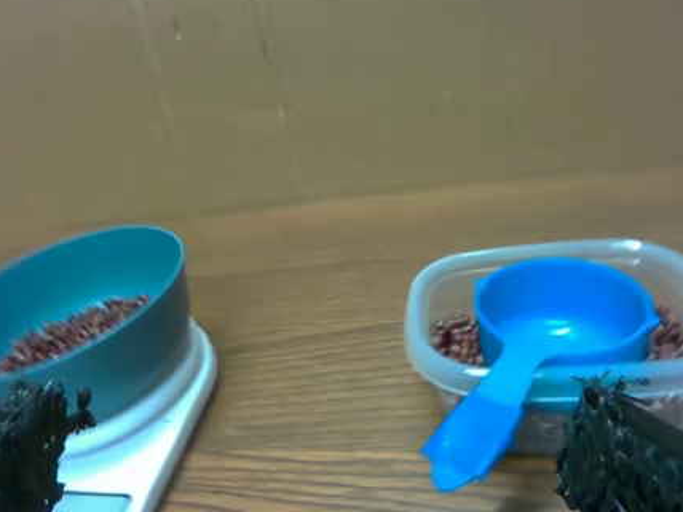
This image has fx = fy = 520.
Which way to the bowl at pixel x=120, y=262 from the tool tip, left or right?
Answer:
Left
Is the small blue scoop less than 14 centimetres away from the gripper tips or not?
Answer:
No
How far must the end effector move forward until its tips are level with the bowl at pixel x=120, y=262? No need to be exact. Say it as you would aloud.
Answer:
Twenty-nine centimetres
